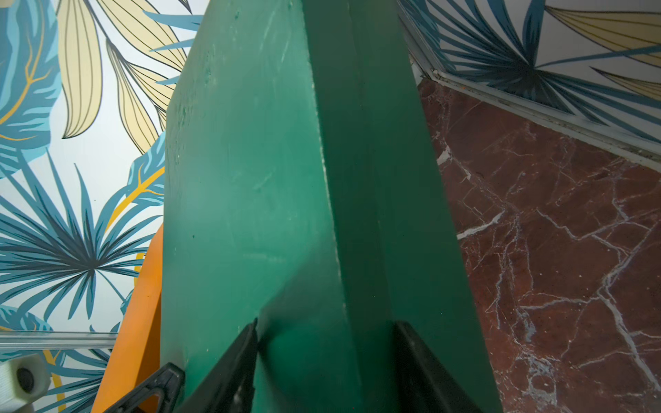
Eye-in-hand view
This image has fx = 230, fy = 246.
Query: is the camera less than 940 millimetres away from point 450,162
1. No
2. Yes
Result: 2.
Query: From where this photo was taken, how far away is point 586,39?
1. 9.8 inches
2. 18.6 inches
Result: 1.
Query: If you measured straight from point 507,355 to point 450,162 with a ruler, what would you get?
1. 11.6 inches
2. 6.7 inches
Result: 1.
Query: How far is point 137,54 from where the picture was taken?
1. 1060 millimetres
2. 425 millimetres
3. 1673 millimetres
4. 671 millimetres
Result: 2.
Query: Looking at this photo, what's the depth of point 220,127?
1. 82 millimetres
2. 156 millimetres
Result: 2.
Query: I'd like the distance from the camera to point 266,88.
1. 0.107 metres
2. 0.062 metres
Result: 1.
